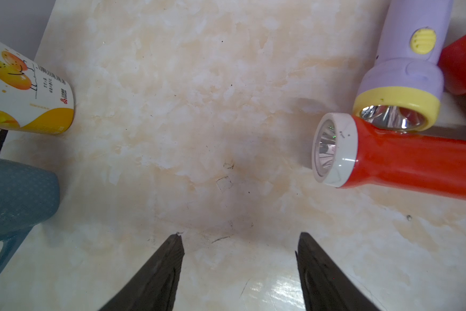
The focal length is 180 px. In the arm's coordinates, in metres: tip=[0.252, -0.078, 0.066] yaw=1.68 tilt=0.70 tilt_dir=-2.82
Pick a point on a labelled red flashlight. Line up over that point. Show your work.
Labelled red flashlight: at (360, 154)
Going straight down, the gripper lands at: (247, 224)
Offset right in the picture ≈ 0.070 m
Offset up in the picture ≈ 0.047 m
Picture right, in the arm's axes = (cos(yaw), sin(yaw)) = (cos(1.68), sin(1.68)) = (-0.109, 0.994)
Picture up, in the arm's axes = (-sin(yaw), cos(yaw)) = (-0.994, -0.109)
Move = offset right · picture right + offset up · picture up = 0.070 · (-0.109, 0.994) + 0.047 · (-0.994, -0.109) = (-0.054, 0.064) m
Goal = tip + move = (0.252, -0.078) + (-0.054, 0.064) = (0.198, -0.014) m
Length of the move = √((-0.054)² + 0.064²) = 0.084 m
Lined up before moving (within 0.02 m)? 0.084 ≥ 0.02, so no
